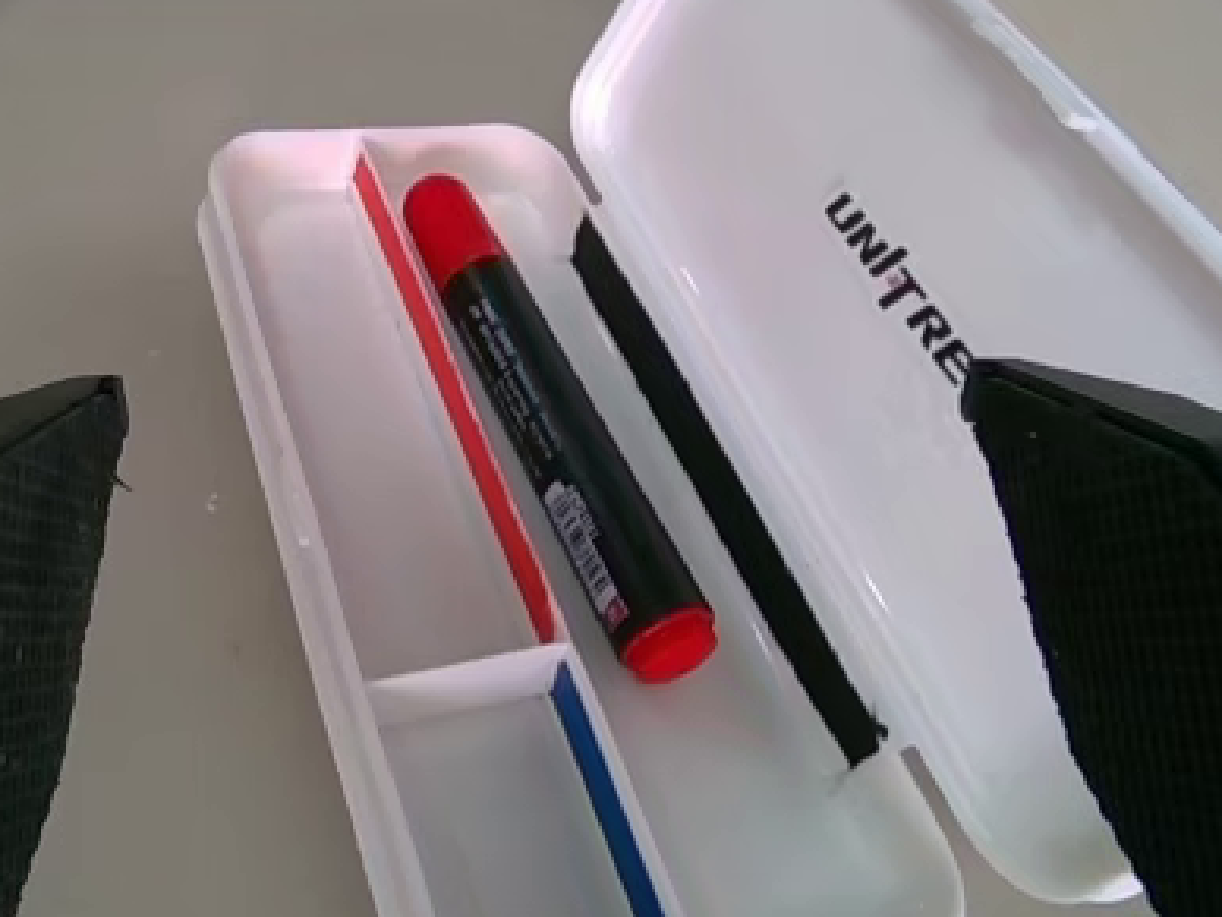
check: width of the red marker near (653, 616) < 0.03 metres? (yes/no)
yes
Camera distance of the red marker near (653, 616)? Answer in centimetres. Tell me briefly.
The red marker near (653, 616) appears at a camera distance of 21.2 centimetres.
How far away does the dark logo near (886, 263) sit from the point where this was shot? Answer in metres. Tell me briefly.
The dark logo near (886, 263) sits 0.229 metres from the camera.
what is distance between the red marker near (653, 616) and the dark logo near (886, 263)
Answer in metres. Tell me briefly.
Going straight from the red marker near (653, 616) to the dark logo near (886, 263) covers 0.079 metres.
